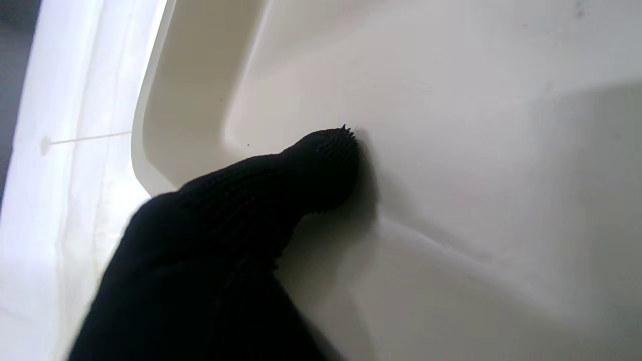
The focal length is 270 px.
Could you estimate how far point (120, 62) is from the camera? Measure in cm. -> Around 46.6 centimeters.
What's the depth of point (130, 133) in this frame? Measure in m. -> Around 0.426 meters.
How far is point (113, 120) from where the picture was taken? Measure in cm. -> Around 44.6 centimeters.
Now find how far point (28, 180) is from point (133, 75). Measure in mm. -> Around 299 millimeters.
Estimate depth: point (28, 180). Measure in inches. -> Around 19.8 inches.
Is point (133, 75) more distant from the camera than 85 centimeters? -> No.
